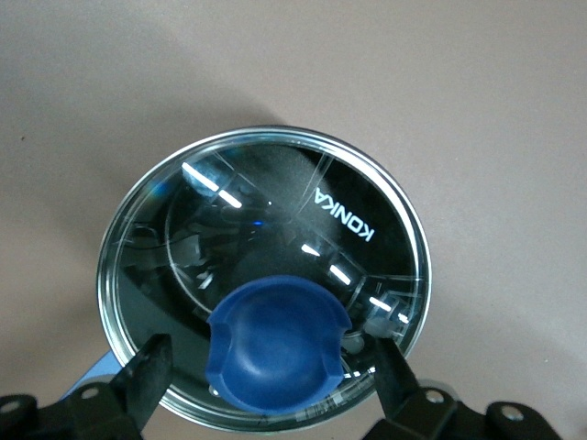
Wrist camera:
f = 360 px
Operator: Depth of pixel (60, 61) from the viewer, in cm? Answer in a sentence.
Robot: The z-distance from the camera to pixel (60, 61) is 22.0 centimeters.
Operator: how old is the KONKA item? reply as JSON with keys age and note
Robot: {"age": null, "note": "can't tell its age from a photo"}
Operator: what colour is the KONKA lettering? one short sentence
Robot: The lettering is white.
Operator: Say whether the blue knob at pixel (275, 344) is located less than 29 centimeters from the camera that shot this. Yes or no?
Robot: yes
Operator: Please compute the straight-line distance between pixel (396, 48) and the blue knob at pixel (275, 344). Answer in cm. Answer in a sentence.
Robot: Taking depth into account, pixel (396, 48) and the blue knob at pixel (275, 344) are 20.8 centimeters apart.
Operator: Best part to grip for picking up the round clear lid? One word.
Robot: Knob
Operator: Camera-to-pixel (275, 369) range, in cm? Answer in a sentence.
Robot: Pixel (275, 369) lies at roughly 14.3 centimeters from the camera.
